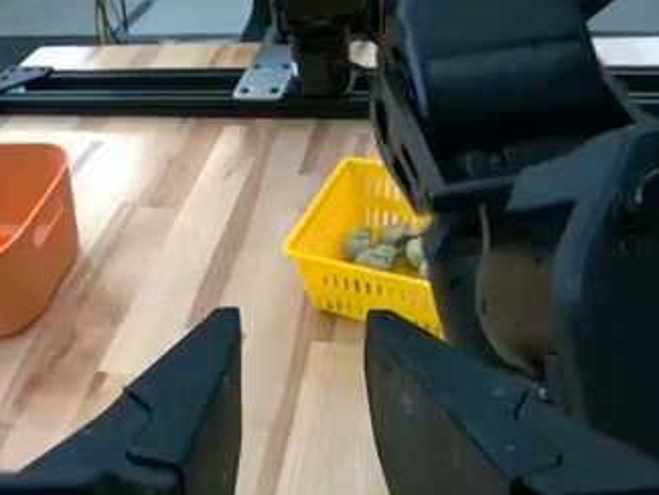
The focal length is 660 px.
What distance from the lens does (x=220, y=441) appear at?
0.08 m

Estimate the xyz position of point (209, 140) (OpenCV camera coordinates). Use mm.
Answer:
(-115, -101, 613)

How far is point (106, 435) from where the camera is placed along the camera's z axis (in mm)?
63

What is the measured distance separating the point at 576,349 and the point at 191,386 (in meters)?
0.10

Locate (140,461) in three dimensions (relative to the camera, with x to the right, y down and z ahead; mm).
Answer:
(-17, 19, 58)

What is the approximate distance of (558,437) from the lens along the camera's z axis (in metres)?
0.07

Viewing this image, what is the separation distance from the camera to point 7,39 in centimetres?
309.2

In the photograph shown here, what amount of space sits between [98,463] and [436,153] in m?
0.18

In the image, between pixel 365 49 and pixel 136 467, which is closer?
pixel 136 467

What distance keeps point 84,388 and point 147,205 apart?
0.623 feet

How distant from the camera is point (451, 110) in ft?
0.72

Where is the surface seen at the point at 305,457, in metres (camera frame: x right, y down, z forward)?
(-0.014, 0.112, 0.357)

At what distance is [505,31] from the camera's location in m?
0.23

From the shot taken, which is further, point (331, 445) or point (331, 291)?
point (331, 291)

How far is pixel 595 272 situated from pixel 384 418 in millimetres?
76

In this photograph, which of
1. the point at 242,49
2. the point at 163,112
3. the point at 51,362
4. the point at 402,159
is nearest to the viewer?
the point at 402,159

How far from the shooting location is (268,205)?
0.53 m

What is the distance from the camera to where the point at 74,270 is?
0.48 m

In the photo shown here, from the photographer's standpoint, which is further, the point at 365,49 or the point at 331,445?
the point at 365,49

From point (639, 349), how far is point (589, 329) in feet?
0.04

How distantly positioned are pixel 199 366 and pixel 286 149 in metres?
0.53

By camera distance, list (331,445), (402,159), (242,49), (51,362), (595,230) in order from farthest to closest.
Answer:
(242,49) → (51,362) → (331,445) → (402,159) → (595,230)

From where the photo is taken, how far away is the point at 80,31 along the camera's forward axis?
3095mm
